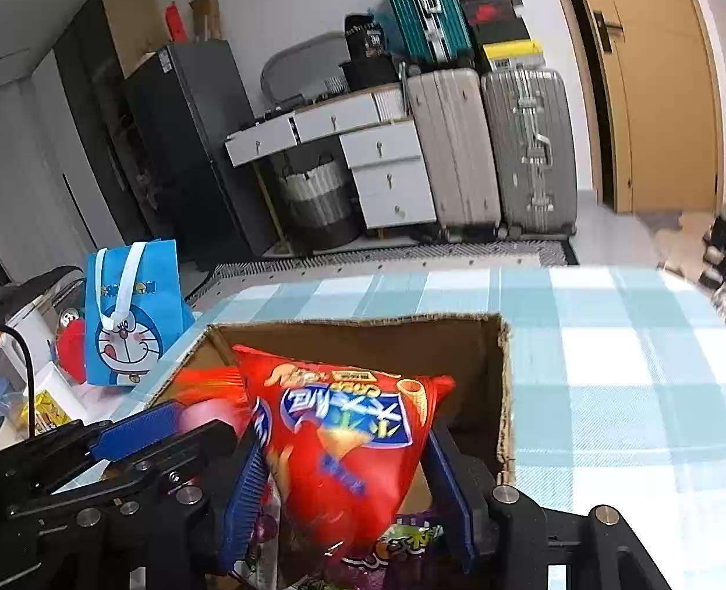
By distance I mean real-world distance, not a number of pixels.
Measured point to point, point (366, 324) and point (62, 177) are 3.99m apart.
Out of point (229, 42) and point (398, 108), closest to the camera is point (398, 108).
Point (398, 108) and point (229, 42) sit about 1.72m from each other.
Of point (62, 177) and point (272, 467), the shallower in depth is point (272, 467).
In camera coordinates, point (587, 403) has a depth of 0.24m.
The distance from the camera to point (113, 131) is 2.44m.
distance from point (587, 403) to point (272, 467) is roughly 0.26m
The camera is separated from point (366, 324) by 0.21m.
